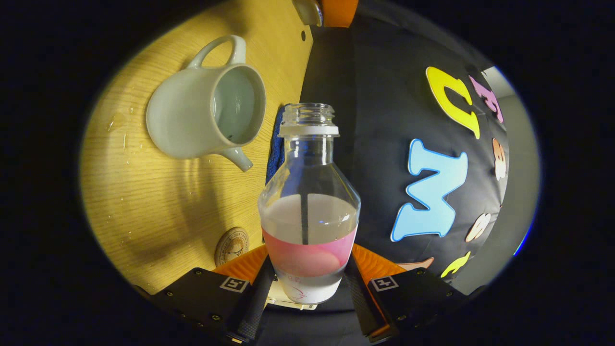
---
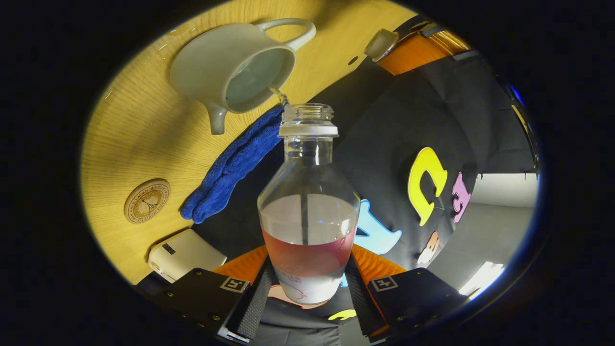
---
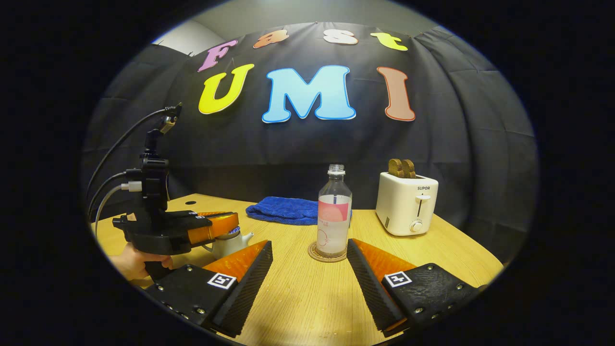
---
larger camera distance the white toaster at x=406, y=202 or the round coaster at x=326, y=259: The white toaster
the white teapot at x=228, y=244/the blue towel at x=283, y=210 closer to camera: The white teapot
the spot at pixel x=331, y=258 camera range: 24.7 cm
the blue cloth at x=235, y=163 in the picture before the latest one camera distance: 29.1 cm
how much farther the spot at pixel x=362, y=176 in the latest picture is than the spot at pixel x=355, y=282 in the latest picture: 34.4 cm
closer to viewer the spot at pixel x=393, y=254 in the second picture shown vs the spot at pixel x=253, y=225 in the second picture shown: The spot at pixel x=253, y=225 in the second picture shown
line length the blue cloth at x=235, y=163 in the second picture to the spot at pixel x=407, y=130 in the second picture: 61.5 cm
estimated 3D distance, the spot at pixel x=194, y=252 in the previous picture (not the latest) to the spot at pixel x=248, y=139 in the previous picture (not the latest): 32.2 cm
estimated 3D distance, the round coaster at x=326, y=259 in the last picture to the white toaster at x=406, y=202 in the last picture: 21.8 cm
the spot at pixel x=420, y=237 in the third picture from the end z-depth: 40.2 cm
